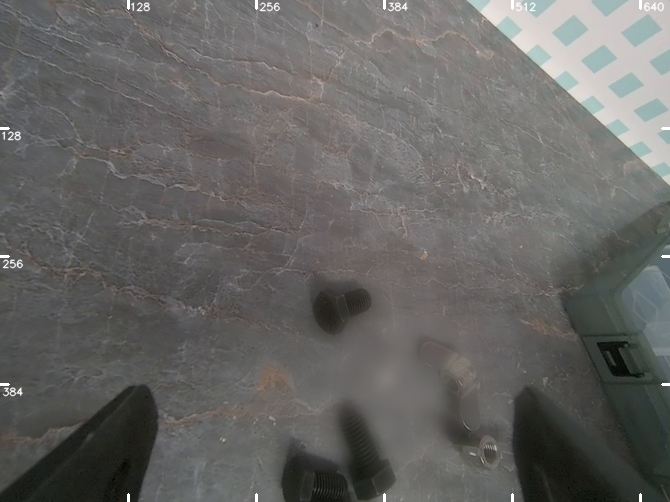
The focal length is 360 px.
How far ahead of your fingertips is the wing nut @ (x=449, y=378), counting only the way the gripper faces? Around 10.4 centimetres.
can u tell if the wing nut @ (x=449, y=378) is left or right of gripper Right.
